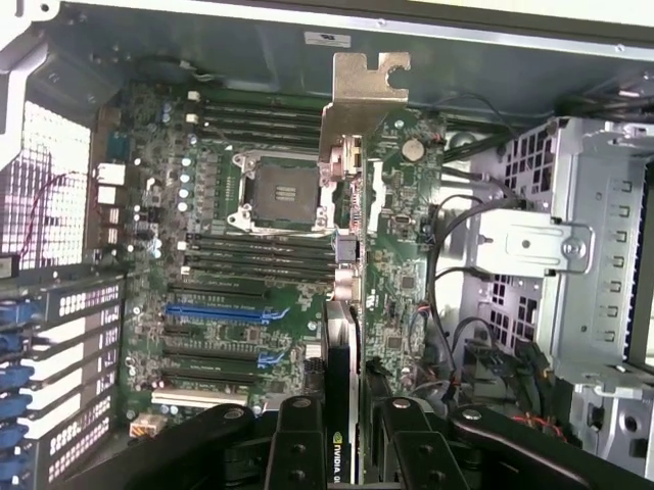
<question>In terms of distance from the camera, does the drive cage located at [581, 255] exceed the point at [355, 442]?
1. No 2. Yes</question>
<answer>2.</answer>
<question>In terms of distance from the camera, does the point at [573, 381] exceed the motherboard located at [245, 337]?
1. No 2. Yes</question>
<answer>1.</answer>
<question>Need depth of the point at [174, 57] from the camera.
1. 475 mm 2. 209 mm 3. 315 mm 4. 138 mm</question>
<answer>3.</answer>
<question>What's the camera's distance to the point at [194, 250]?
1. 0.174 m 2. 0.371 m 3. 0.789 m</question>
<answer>2.</answer>
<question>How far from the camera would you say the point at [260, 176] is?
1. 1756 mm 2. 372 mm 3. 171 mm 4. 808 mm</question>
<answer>2.</answer>
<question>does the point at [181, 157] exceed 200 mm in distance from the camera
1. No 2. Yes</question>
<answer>2.</answer>
